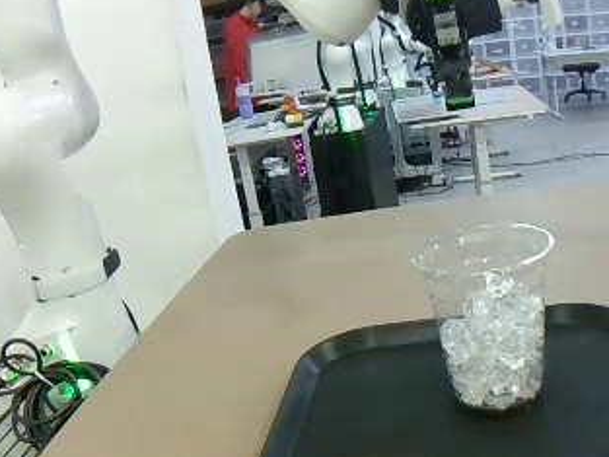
distance from point x=275, y=111 to point x=248, y=156 (centimetres)	31
farther item, point x=559, y=212 vs point x=501, y=100	point x=501, y=100
point x=248, y=156 distance from lens (centimetres)	349
3D dist point x=559, y=212 to point x=222, y=181 (centimetres)	144
nearer item, point x=286, y=426 vs point x=275, y=111	point x=286, y=426
distance from camera to point x=357, y=144 (centimetres)	322
